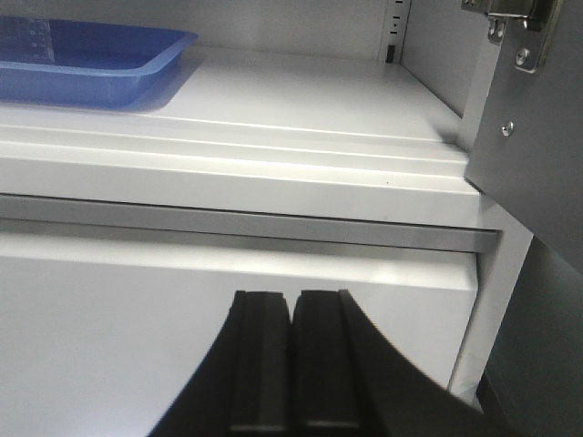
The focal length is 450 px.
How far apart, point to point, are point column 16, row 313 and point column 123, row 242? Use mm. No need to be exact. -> ~91 millimeters
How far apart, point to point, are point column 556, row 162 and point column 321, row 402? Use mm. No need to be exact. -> ~188 millimeters
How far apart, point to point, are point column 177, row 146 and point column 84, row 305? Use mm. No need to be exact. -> ~126 millimeters
